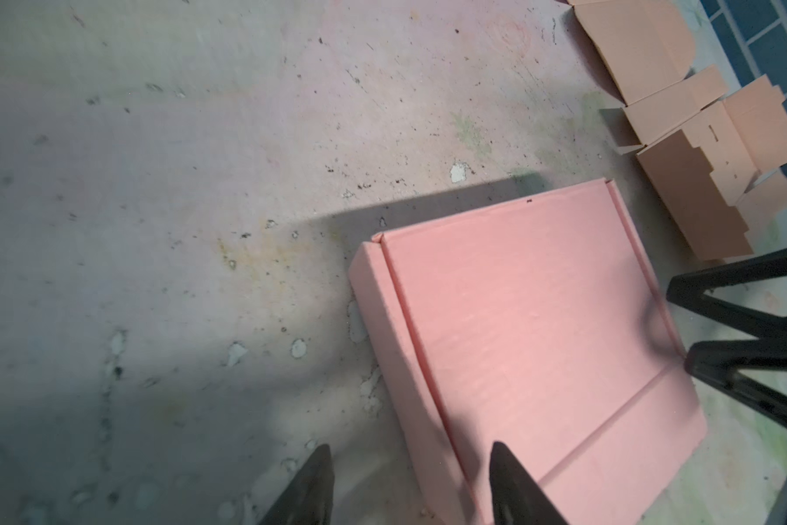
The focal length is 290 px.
**In the wrist camera, up or down from the end effector centerline, how far is the pink paper box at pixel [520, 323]? [centimetres] Digits only. Positive means down.**
-2.1

**To get my fingers lined up with the pink paper box, which way and how far do I move sideways? [centimetres] Digits only. Count right as positive.**
+4.7

